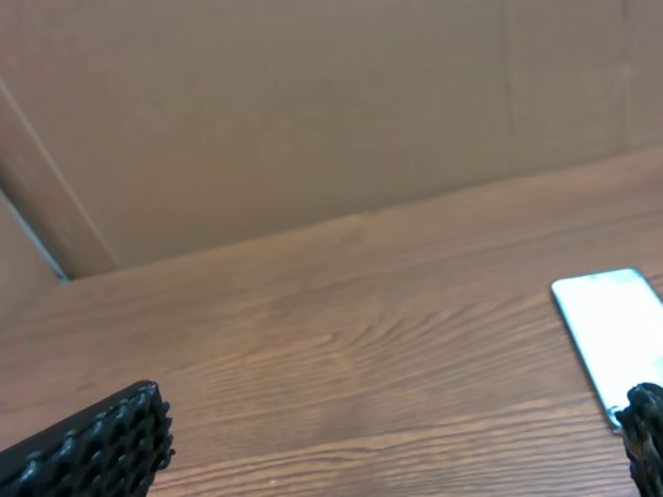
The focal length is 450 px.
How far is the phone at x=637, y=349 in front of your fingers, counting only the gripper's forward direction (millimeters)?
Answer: 187
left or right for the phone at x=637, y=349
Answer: right
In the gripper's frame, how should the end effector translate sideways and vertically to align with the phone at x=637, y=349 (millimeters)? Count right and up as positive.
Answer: [182, -135]
